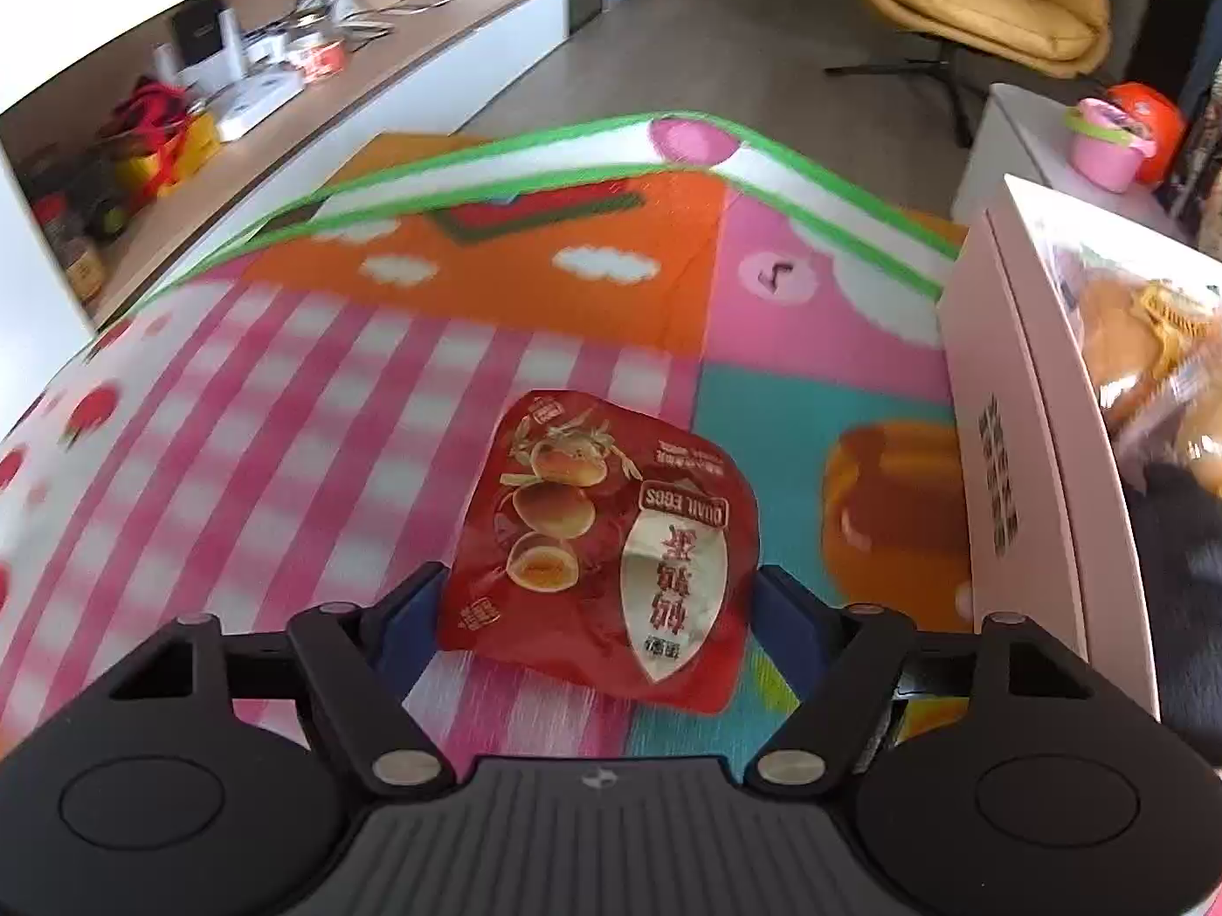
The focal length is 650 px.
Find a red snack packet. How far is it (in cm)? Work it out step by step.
Location: (607, 552)
Edges: (468, 508), (749, 586)
Apparent size = √((749 - 468)² + (586 - 508)²) = 292 px
Real size ≈ 5.8 cm
Distance from the camera = focal length · real size / apparent size = 650 · 5.8 / 292 = 12.9 cm
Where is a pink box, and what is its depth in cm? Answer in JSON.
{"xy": [1068, 568], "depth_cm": 11.4}
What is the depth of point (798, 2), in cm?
234.8
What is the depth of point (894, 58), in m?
1.93
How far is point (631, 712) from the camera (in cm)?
14.5
